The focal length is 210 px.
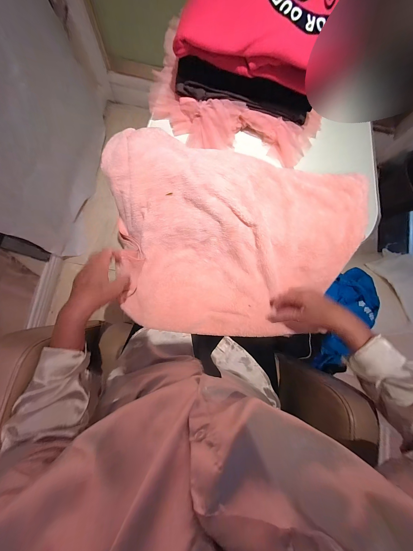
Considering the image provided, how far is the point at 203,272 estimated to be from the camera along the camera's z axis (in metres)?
0.504

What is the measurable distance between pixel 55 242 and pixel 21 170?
0.904ft

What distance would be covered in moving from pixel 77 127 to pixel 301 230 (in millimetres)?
923

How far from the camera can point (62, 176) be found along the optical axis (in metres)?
0.814

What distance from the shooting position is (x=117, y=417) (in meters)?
0.229

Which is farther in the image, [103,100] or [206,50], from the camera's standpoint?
[103,100]

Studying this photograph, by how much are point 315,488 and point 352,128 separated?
73.6 cm

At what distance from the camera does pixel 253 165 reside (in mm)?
436

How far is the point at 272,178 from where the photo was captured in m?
0.438

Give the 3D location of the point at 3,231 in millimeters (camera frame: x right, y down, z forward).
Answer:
(-634, -136, 643)

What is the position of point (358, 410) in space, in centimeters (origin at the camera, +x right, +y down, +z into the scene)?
(24.9, 22.1, 33.6)

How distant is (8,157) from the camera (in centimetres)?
61.9

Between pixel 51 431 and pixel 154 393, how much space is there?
0.507 ft

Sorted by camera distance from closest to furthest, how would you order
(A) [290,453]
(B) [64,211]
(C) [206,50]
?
(A) [290,453], (C) [206,50], (B) [64,211]

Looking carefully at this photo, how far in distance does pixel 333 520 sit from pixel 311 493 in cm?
2.0

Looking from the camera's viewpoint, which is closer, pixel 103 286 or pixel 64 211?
pixel 103 286

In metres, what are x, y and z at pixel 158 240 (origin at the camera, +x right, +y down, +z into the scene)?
(-0.110, -0.080, 0.472)

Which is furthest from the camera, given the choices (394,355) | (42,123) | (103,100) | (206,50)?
(103,100)

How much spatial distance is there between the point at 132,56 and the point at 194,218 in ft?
3.450

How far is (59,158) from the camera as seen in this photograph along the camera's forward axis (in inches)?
30.78

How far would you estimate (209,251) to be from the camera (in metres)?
0.488

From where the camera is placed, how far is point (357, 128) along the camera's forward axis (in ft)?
1.755

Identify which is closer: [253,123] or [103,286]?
[103,286]
